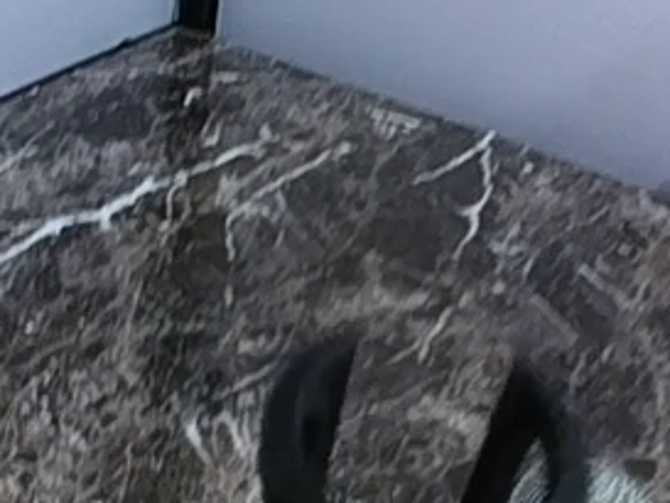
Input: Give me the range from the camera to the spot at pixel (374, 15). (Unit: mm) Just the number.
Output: 724
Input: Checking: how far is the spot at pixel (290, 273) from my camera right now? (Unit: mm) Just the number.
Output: 453
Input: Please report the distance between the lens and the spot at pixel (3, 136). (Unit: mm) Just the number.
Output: 516
